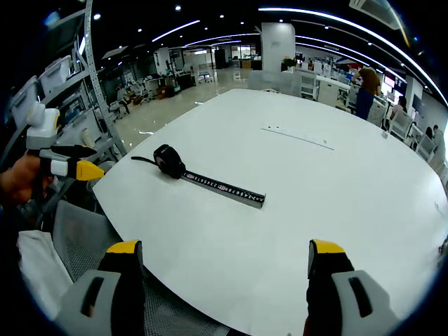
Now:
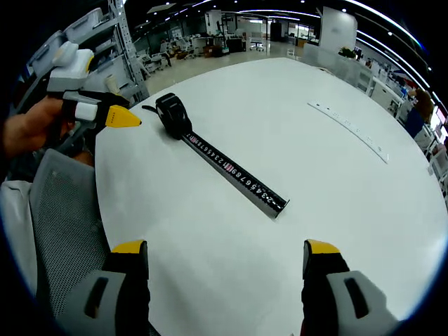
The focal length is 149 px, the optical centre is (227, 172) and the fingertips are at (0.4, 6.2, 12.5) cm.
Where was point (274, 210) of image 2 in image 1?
[260, 203]
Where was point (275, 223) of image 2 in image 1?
[262, 211]
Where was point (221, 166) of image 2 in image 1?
[217, 188]
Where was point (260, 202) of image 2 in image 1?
[248, 201]
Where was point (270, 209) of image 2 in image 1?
[257, 203]
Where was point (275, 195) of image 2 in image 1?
[256, 194]
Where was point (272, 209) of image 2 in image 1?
[258, 202]
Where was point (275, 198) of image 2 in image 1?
[257, 196]
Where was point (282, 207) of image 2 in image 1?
[263, 200]
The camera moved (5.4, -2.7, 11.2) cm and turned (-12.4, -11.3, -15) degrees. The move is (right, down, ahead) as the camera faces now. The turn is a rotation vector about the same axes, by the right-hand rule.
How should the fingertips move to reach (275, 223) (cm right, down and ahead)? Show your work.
Same point in image 1: (262, 211)
Lens distortion: small
With the camera's turn undone = (262, 211) rotated by (12.4, 11.3, 15) degrees = (285, 191)
Disparity in y = 191 − 223 = -32 px
Pixels from centre = 191 − 172 = 19 px
Depth = (focal length × move down − pixels from centre × move ahead) ÷ disparity = (149 × (-2.7) − 19 × 11.2) ÷ (-32) = (-402.3 − 212.8) ÷ (-32) = -615.1 ÷ (-32) = 19.2 cm
Right of the camera ≈ 6.7 cm
Down from the camera ≈ 7.2 cm
From the fingertips = (right, down, depth) − fingertips = (6.7, 7.2, 19.2) − (0.4, 6.2, 12.5) = (6.3, 1.0, 6.7) cm
Between the fingers? no
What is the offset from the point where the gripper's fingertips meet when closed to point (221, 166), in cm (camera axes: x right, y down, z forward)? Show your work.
Same point in image 1: (217, 188)
Lens distortion: small
With the camera's turn undone = (217, 188) rotated by (12.4, 11.3, 15) degrees = (247, 157)
Disparity in x = 247 − 221 = 26 px
Pixels from centre = 247 − 227 = 20 px
Depth = (focal length × move right − pixels from centre × move ahead) ÷ disparity = (149 × 5.4 − 20 × 11.2) ÷ 26 = (804.6 − 224) ÷ 26 = 580.6 ÷ 26 = 22.3 cm
Right of the camera = (x − centre x) × depth ÷ focal length = (221 − 227) × 22.3 ÷ 149 = -0.9 cm
Down from the camera = (y − centre y) × depth ÷ focal length = (166 − 172) × 22.3 ÷ 149 = -0.9 cm
From the fingertips = (right, down, depth) − fingertips = (-0.9, -0.9, 22.3) − (0.4, 6.2, 12.5) = (-1.3, -7.1, 9.8) cm
Between the fingers? no
